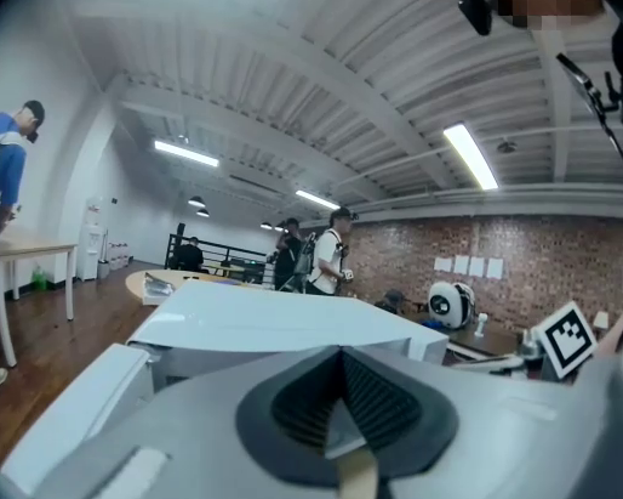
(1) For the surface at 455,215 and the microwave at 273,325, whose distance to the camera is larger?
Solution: The surface at 455,215 is more distant.
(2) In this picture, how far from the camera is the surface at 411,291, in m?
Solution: 2.974 metres or so.
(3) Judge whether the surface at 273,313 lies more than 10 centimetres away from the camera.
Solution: yep
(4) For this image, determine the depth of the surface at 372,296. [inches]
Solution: It's 147.9 inches away.
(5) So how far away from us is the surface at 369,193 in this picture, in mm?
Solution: Somewhere near 3543 millimetres.
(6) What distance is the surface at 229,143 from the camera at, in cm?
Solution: The surface at 229,143 sits about 319.8 centimetres away.
